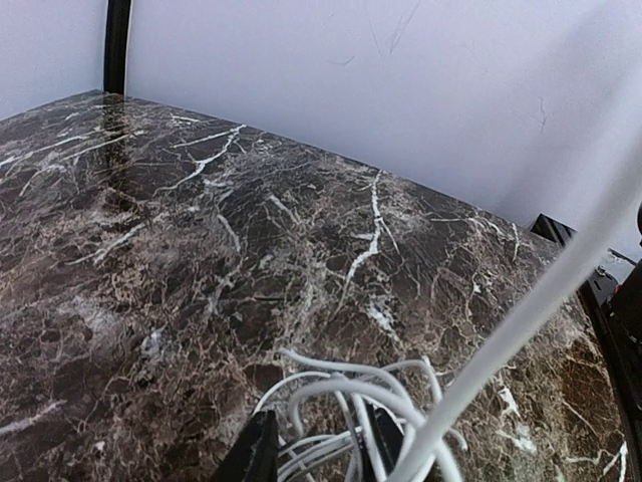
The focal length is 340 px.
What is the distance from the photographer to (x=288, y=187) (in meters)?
0.296

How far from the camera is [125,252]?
187 mm

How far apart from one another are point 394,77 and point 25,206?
1.354 ft

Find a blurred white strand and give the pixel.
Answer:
[542,301]

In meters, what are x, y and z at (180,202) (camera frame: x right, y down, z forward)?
(-0.098, -0.030, 0.241)

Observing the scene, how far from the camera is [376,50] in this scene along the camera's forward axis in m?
0.379

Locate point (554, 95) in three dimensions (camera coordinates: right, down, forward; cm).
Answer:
(29.9, -18.2, 32.7)

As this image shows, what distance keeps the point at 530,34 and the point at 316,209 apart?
0.340 meters

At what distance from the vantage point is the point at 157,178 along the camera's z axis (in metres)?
0.262

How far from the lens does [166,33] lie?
0.446 m

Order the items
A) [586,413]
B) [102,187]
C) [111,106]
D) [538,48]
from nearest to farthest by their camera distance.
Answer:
[586,413]
[102,187]
[538,48]
[111,106]

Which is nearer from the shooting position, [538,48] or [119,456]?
[119,456]

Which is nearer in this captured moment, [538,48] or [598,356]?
[598,356]

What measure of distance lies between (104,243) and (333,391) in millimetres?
160

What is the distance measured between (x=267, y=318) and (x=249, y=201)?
116 millimetres

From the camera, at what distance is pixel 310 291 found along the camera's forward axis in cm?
19.9

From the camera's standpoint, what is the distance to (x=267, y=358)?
155mm

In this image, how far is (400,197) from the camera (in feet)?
1.081
